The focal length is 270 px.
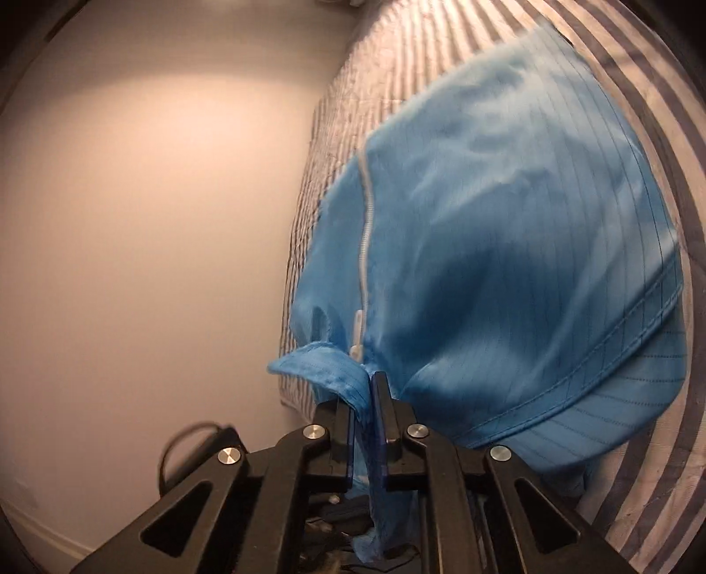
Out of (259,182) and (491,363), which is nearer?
(491,363)

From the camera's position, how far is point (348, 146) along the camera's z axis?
1.123 feet

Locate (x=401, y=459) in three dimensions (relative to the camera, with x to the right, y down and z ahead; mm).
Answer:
(15, 48, 72)

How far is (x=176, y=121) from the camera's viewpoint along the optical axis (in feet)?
1.24

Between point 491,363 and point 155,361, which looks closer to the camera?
point 491,363

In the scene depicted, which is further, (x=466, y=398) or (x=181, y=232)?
(x=181, y=232)

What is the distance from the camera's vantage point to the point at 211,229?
44.6 centimetres

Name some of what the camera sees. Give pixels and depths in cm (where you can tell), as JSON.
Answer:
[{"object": "plain wall", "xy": [154, 220], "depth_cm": 39.2}, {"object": "bed", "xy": [397, 57]}, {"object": "garment", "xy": [507, 247], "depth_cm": 8.6}]

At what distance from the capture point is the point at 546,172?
73 millimetres

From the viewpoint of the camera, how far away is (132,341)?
1.265 ft

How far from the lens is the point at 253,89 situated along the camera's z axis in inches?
17.34

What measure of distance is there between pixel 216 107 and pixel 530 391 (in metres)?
0.67

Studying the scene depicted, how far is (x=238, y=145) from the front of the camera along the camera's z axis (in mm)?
449

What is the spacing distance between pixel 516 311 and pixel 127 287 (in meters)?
0.57

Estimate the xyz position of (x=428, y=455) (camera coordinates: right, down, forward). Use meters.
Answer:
(0.022, 0.045, 0.068)

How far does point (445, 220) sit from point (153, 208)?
0.53 metres

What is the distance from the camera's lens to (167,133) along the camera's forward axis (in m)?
0.38
